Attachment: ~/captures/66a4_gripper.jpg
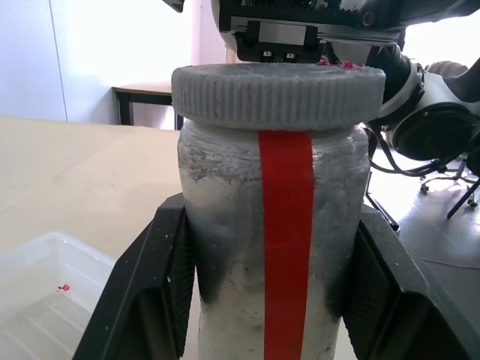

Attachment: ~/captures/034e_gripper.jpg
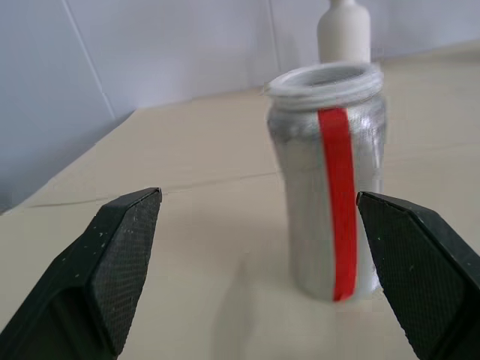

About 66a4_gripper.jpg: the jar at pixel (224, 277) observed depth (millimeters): 71
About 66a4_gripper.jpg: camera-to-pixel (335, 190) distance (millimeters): 61
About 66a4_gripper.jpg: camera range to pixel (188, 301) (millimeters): 79
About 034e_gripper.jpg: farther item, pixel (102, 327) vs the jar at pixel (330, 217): jar at pixel (330, 217)
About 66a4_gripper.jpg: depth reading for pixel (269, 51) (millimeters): 129
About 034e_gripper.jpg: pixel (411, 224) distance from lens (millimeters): 72
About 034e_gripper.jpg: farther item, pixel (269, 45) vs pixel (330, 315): pixel (269, 45)
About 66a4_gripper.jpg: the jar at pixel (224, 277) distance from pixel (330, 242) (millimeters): 27
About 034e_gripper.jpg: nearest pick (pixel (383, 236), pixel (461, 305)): pixel (461, 305)
